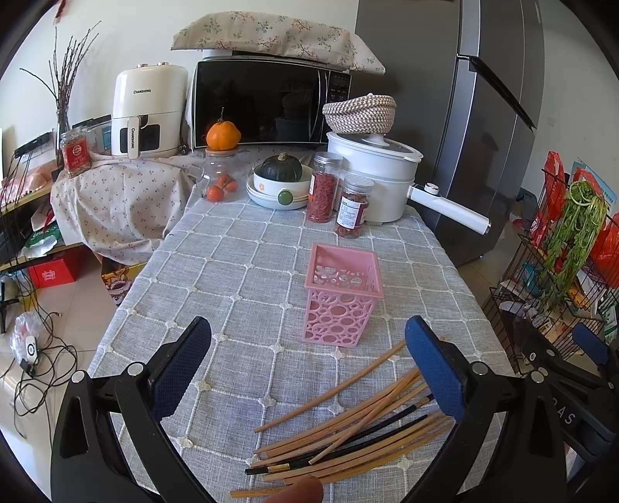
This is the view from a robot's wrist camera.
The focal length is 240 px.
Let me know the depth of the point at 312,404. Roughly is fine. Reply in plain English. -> Depth: 22 cm.
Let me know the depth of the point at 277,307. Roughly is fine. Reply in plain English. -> Depth: 33 cm.
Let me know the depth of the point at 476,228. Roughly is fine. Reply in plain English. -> Depth: 44 cm.
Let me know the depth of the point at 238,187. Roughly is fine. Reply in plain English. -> Depth: 62 cm.
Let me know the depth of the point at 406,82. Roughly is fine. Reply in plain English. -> Depth: 60 cm.
